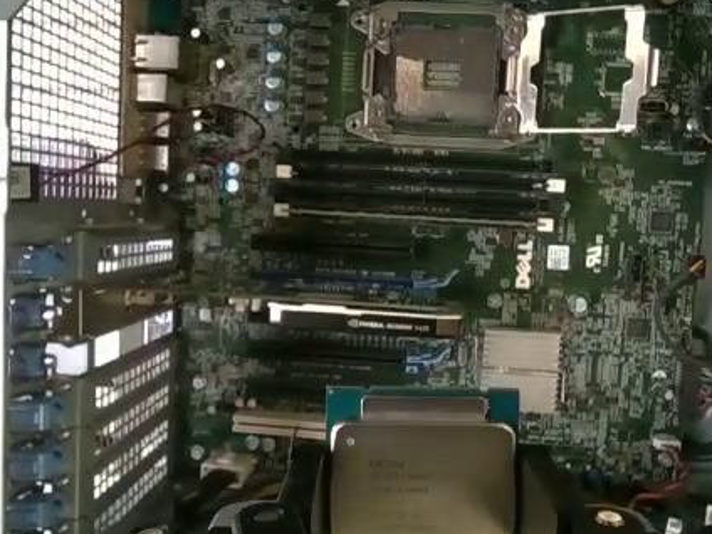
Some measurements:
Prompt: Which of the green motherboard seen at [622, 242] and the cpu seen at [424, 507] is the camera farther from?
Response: The green motherboard is the farther one.

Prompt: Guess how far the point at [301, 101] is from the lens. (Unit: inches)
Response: It's about 14.4 in away.

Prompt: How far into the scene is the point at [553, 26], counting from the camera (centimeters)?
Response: That's 35.0 cm.

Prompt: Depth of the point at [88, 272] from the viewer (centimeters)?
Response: Roughly 27.9 cm.

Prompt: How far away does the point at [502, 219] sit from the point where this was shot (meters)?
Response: Looks like 0.358 m.

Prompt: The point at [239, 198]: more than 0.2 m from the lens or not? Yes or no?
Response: yes

